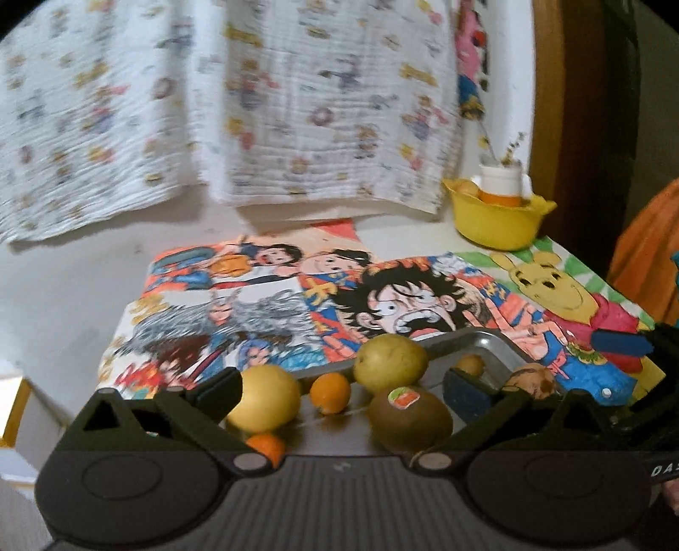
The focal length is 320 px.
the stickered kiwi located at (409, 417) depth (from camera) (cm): 20
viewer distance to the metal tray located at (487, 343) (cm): 32
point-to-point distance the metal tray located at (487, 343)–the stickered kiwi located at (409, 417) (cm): 17
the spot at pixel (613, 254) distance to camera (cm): 57
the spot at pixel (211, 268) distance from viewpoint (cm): 47
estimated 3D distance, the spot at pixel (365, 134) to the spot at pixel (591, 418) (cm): 52
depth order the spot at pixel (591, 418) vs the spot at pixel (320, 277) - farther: spot at pixel (320, 277)
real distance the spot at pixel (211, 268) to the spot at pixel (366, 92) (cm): 39
